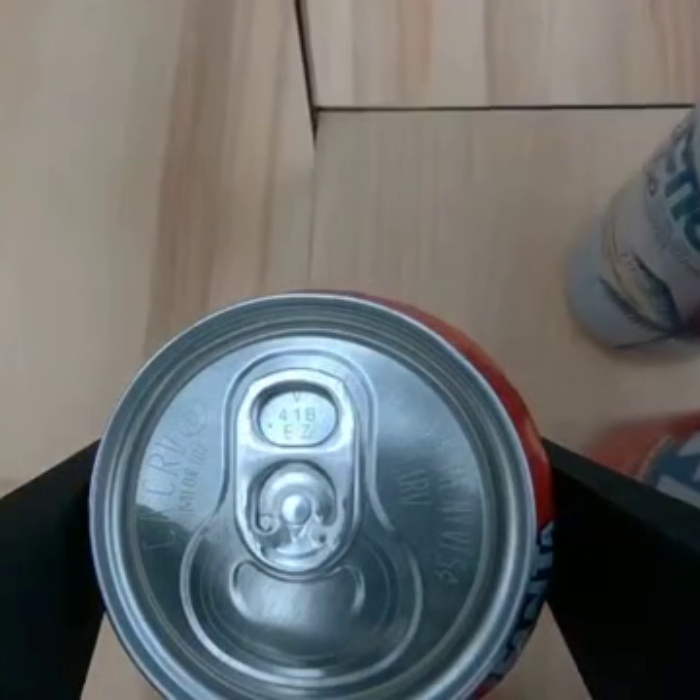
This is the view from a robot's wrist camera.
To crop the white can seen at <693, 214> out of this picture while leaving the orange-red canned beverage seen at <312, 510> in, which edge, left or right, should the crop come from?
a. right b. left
a
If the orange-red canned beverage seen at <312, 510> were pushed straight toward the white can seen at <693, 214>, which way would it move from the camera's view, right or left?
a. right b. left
a
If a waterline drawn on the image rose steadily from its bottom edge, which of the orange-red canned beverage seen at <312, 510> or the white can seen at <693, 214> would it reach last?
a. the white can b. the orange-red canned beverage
a
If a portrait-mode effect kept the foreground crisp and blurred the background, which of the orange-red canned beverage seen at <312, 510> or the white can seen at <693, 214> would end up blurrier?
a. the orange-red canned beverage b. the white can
b
